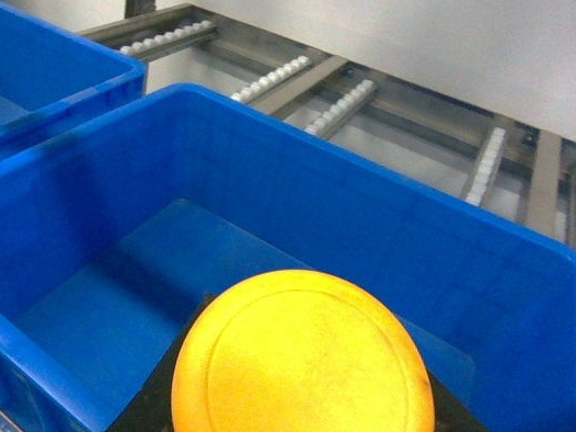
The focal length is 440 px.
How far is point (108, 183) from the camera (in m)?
0.451
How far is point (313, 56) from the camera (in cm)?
103.9
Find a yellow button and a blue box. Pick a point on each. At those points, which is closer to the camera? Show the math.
Yellow button: pixel (299, 374), depth ≈ 6.3 cm
Blue box: pixel (92, 284), depth ≈ 46.2 cm
Comparison: 6.3 < 46.2
Closer to the camera: yellow button
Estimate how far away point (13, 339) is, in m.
0.232
